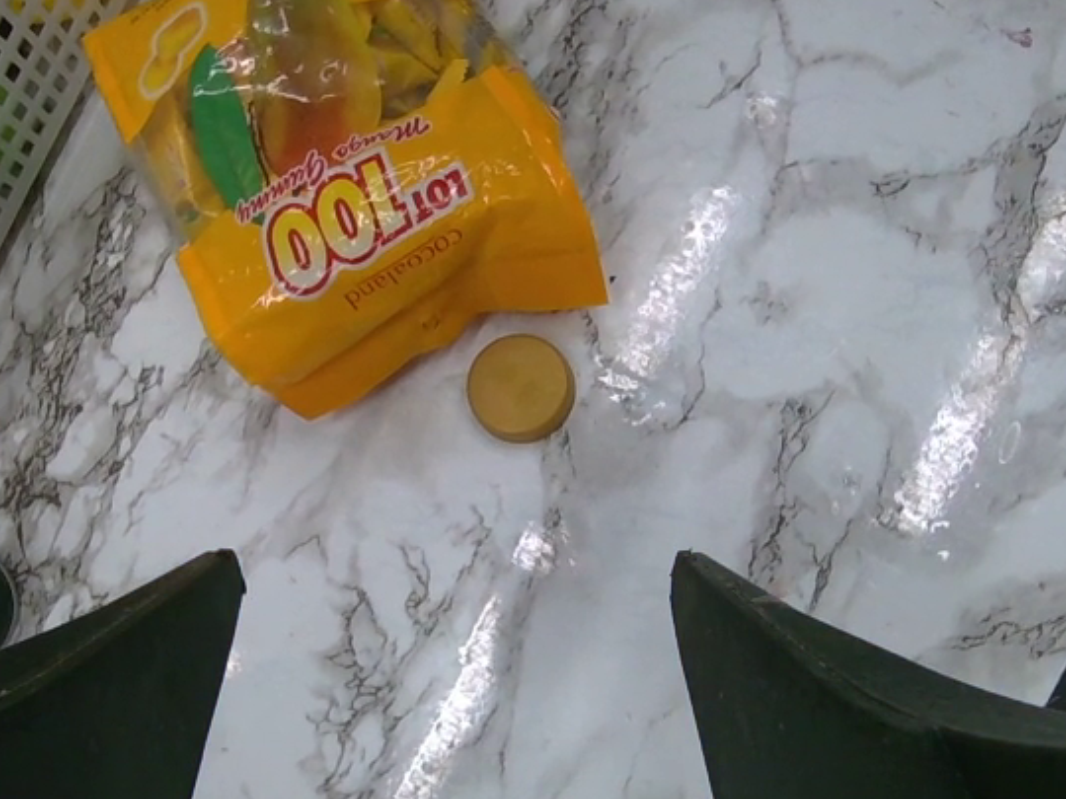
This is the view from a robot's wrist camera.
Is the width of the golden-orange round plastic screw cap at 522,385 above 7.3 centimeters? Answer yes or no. No
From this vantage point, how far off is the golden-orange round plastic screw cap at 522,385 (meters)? The depth is 0.287 meters.
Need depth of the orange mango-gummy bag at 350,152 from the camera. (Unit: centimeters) 24.3 centimeters, roughly.
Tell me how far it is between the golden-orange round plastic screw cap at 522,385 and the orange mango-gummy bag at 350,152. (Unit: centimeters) Just about 9.9 centimeters.
